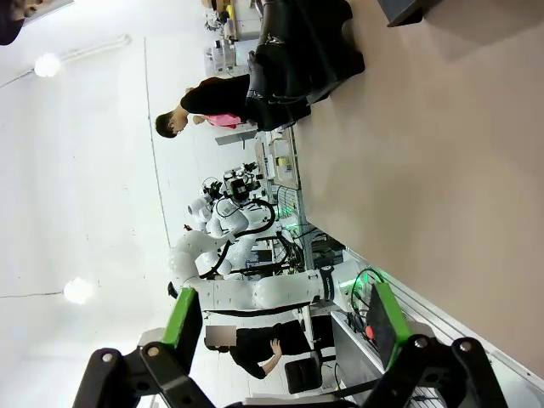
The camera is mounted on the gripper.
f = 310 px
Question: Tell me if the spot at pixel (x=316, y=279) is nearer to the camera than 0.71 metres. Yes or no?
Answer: no

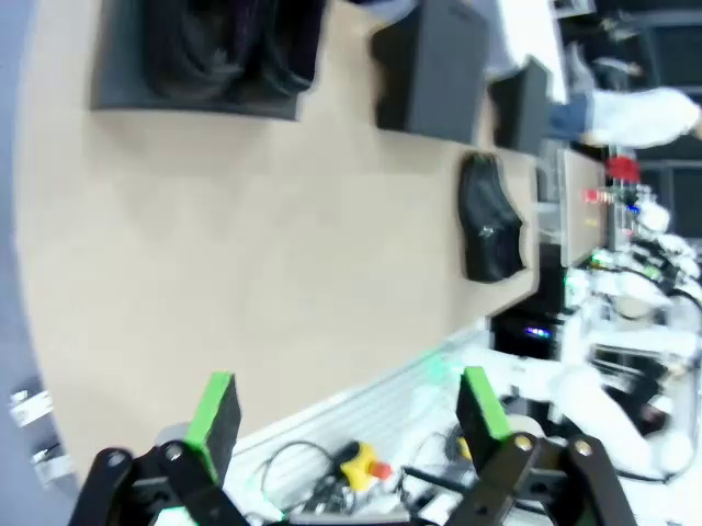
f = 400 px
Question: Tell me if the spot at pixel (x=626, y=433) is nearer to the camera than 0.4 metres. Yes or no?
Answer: no

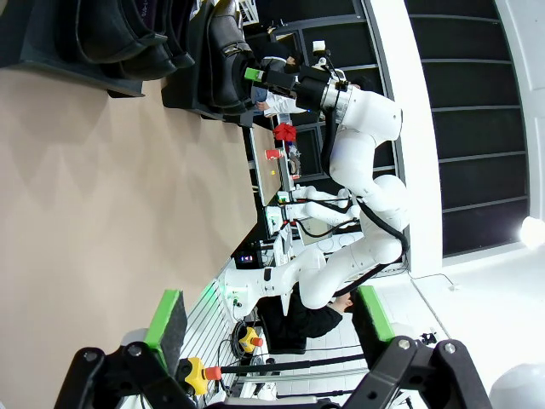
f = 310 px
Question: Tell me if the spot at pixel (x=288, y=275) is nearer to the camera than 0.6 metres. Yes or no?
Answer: no

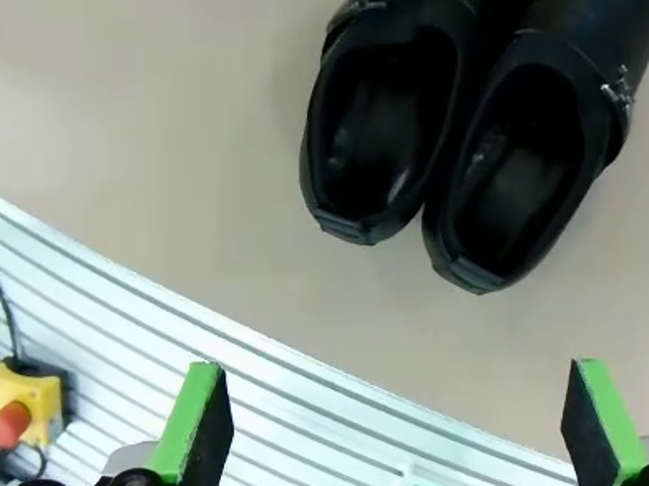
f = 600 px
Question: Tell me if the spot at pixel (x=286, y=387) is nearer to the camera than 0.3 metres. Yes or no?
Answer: no

